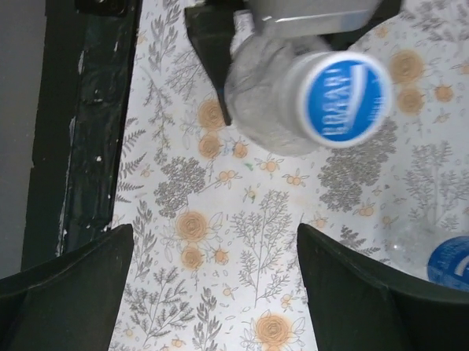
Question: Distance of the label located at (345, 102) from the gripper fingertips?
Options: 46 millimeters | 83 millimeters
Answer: 83 millimeters

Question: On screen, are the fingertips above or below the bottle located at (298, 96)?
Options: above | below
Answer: below

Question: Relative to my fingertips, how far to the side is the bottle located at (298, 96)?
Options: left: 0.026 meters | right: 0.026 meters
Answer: right: 0.026 meters

